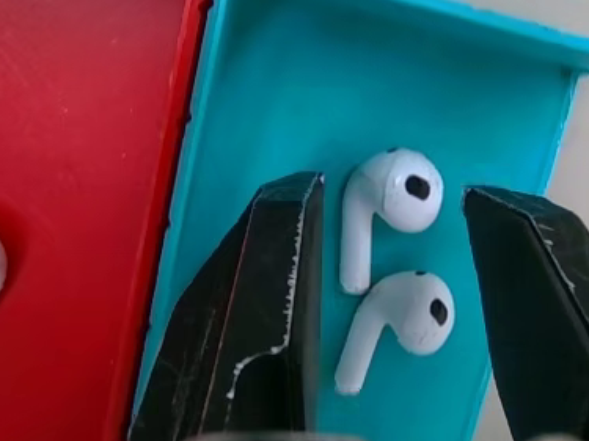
Of the blue tray at <283, 61> and the spot at <277, 247>, the more distant from the viewpoint is the blue tray at <283, 61>.
The spot at <165, 156> sits 10.8 cm from the camera.
Seen from the camera, the spot at <319, 94> lies at a depth of 11.5 cm.
The spot at <374, 298> appears at a camera distance of 12.4 cm.
Out of the spot at <134, 105> and the spot at <575, 335>, closest to the camera is the spot at <575, 335>.
